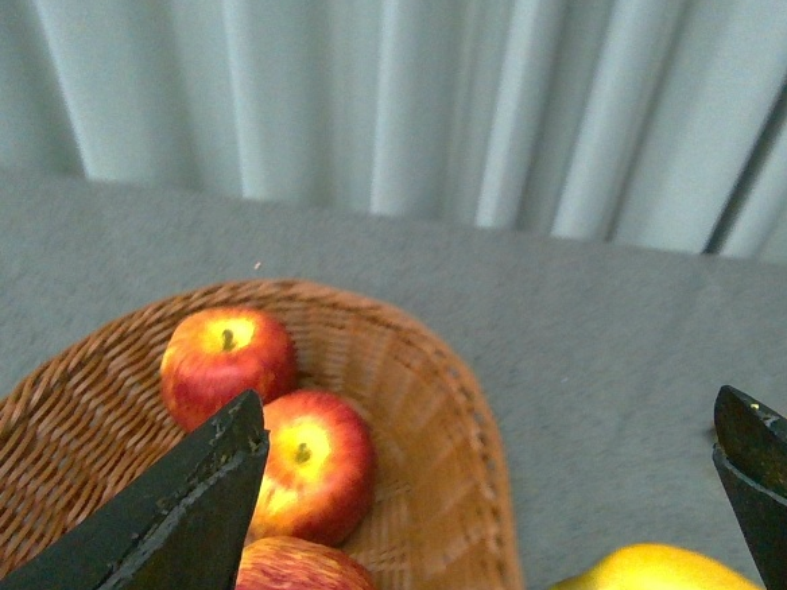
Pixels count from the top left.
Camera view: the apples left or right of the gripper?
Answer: Left.
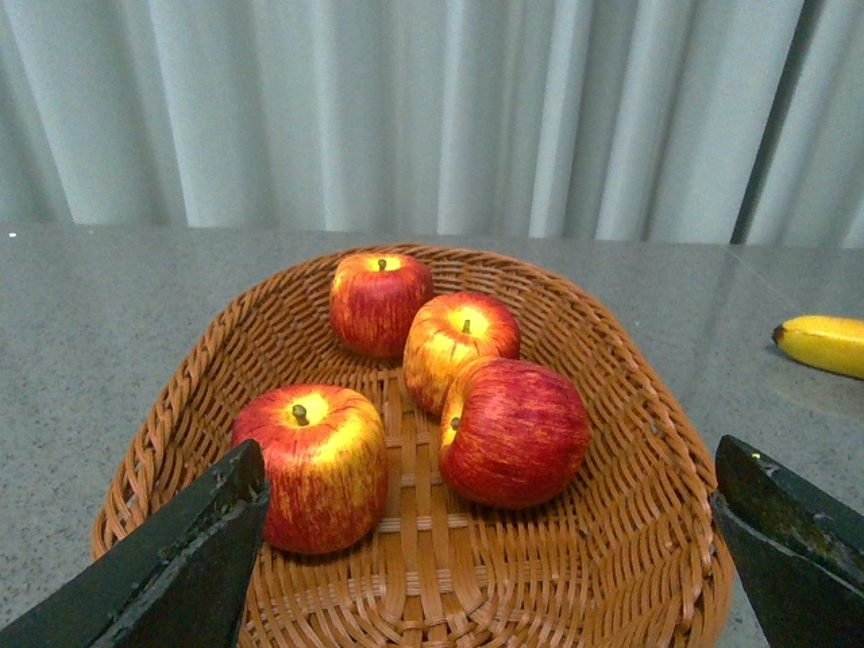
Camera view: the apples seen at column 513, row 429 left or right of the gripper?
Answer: Right.
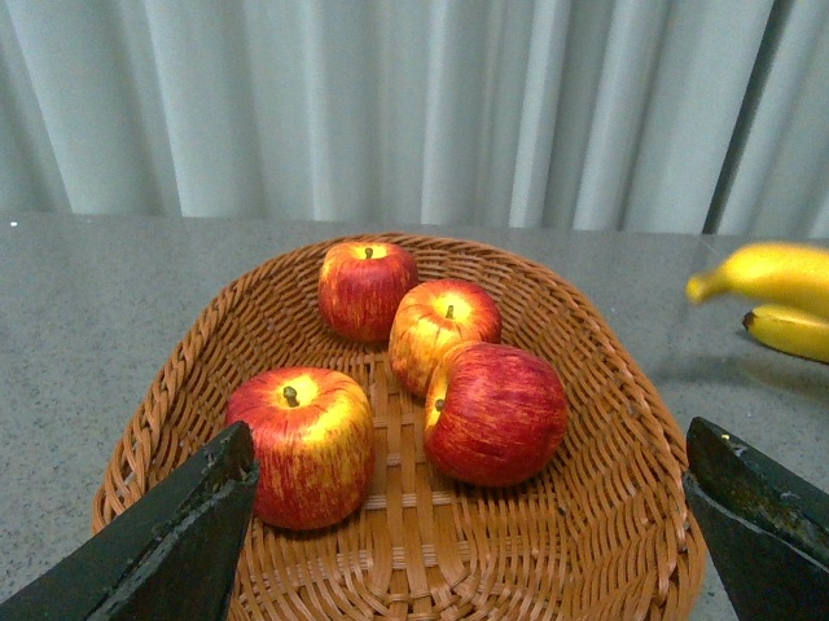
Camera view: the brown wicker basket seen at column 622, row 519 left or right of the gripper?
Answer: Right.
